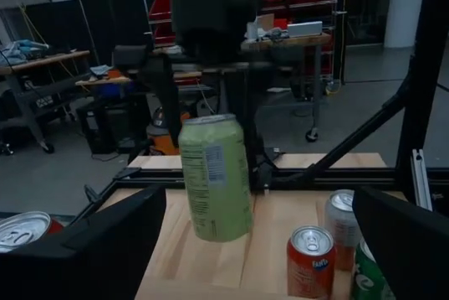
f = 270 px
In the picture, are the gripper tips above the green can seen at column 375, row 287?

Yes.

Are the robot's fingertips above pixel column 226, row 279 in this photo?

Yes.

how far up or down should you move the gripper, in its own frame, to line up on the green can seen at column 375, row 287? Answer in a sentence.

The TCP, moving up or down in the gripper's frame to center on the green can seen at column 375, row 287, needs to go 20.7 cm down.

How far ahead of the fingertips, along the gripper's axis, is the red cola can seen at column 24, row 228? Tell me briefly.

Approx. 7.6 cm.

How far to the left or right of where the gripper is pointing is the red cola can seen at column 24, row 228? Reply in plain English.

17.4 cm left to line up with the red cola can seen at column 24, row 228.

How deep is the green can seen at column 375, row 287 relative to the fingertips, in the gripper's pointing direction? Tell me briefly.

About 15.0 cm.

